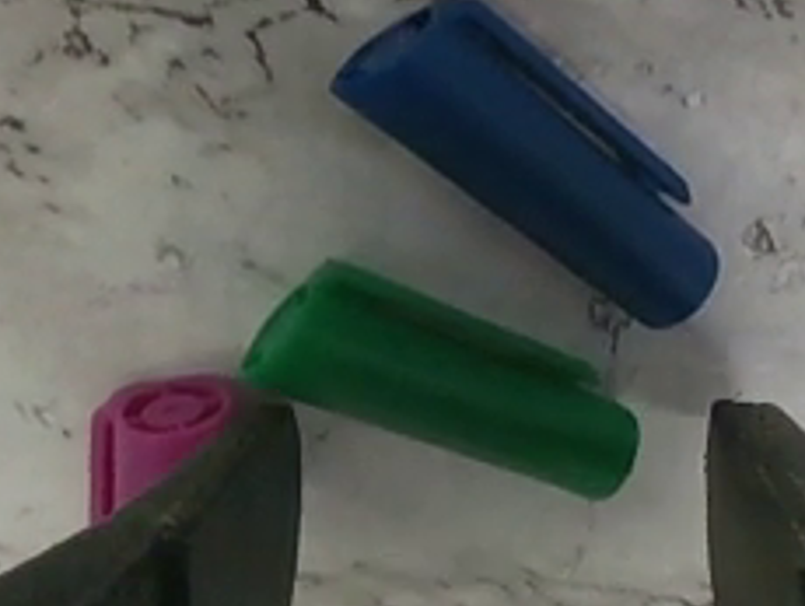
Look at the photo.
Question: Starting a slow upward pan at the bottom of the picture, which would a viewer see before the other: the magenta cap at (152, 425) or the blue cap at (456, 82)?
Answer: the magenta cap

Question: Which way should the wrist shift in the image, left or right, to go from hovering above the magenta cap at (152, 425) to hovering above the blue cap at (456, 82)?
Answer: right

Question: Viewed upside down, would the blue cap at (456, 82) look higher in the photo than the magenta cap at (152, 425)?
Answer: no

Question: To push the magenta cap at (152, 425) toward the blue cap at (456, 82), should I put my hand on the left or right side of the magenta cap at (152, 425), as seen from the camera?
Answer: left

